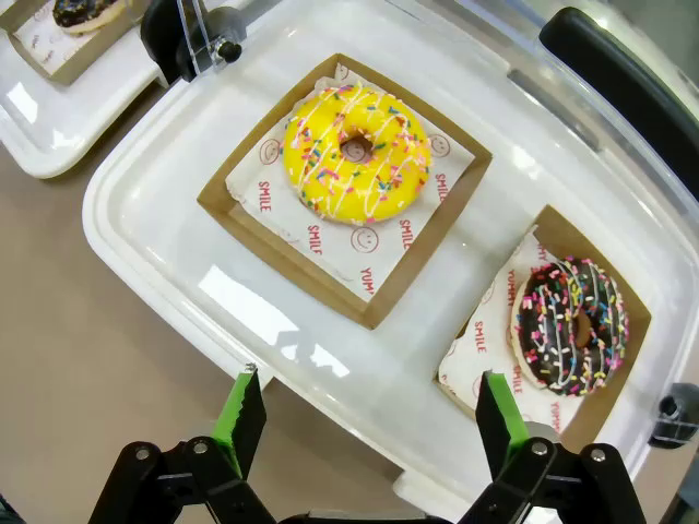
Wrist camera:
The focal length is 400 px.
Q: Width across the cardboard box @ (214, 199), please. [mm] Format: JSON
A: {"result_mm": 135}
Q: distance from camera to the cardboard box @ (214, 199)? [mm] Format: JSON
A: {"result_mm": 231}
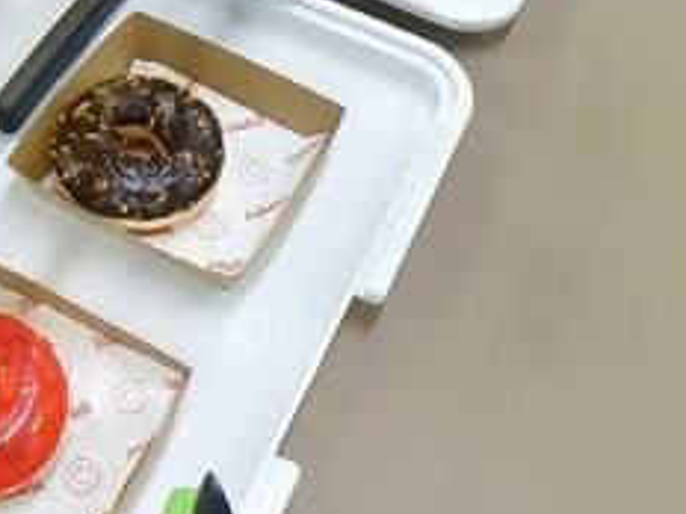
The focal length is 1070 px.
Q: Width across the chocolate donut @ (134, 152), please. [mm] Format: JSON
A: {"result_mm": 92}
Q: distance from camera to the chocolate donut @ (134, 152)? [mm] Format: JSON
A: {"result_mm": 557}
